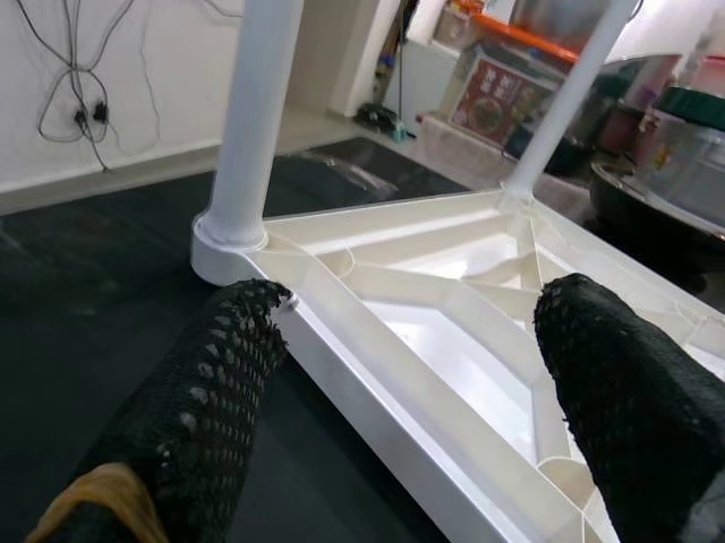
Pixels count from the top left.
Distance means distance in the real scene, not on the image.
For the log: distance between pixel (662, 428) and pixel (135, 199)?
439 millimetres
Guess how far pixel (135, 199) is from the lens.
416 millimetres
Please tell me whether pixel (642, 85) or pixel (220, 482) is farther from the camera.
Pixel (642, 85)
